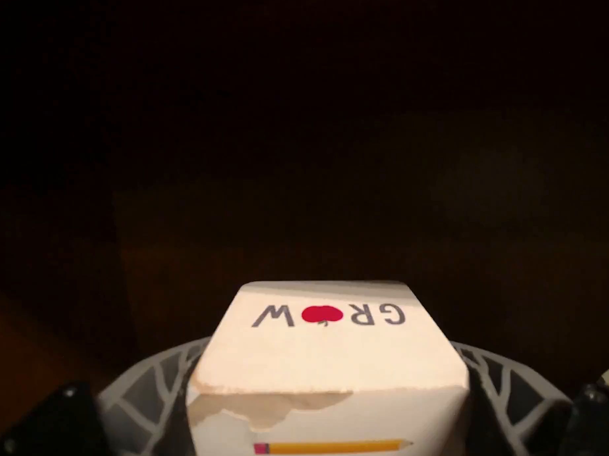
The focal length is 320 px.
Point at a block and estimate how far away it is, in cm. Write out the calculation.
Position in the image: (327, 397)
Edge pixels: (189, 418), (466, 416)
Size in pixels = sqrt((466 - 189)^2 + (418 - 416)^2) = 277 px
Physical size ≈ 7.0 cm
Depth = focal length * physical size / size in pixels = 320 * 7.0 / 277 = 8.1 cm
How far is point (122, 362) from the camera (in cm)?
40.9
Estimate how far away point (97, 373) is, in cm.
36.6
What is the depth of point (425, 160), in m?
0.305
